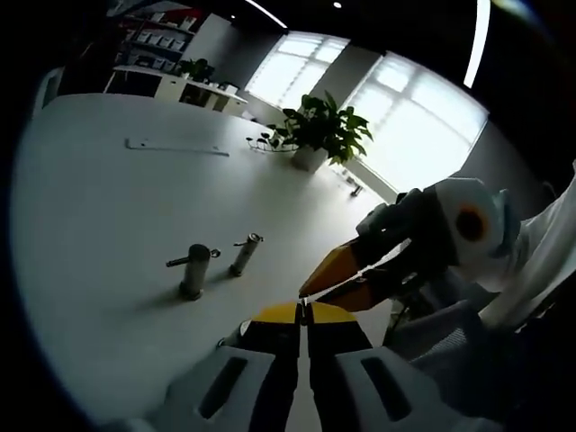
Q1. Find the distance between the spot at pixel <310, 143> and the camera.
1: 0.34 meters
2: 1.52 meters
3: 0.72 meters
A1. 3

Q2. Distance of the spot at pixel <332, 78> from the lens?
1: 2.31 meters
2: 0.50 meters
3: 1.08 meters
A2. 1

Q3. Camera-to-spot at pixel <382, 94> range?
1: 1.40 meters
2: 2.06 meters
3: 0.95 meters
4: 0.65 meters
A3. 2

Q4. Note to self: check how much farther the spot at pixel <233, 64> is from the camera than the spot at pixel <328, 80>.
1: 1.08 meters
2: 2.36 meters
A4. 1

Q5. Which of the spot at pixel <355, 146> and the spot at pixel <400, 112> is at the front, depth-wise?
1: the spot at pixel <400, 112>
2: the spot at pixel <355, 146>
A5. 2

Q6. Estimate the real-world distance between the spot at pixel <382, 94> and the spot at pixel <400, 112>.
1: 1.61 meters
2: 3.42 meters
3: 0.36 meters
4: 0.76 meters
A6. 3

